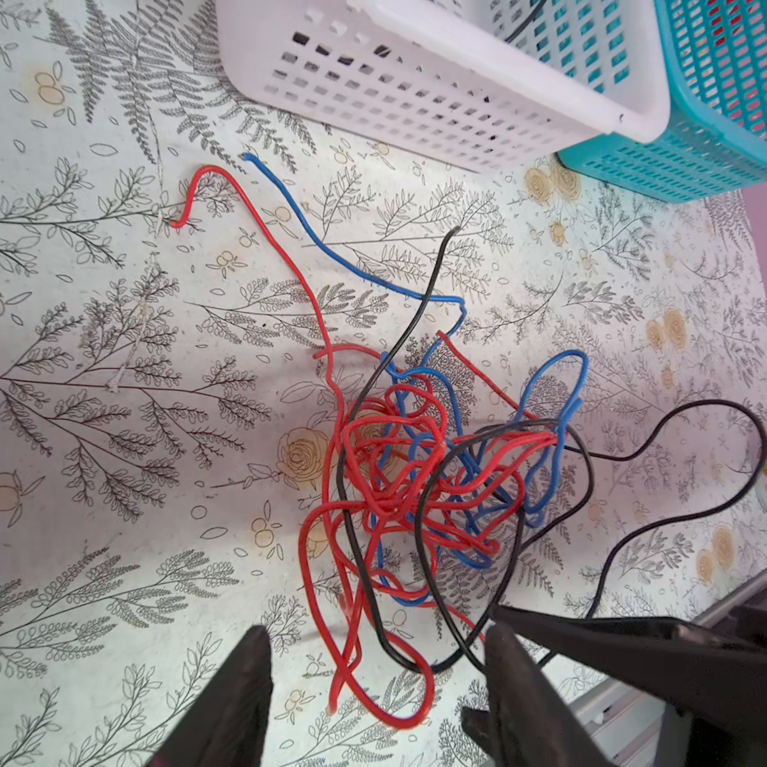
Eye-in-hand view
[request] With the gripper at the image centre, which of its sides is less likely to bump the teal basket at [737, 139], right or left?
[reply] left
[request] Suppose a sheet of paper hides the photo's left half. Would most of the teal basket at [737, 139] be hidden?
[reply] no
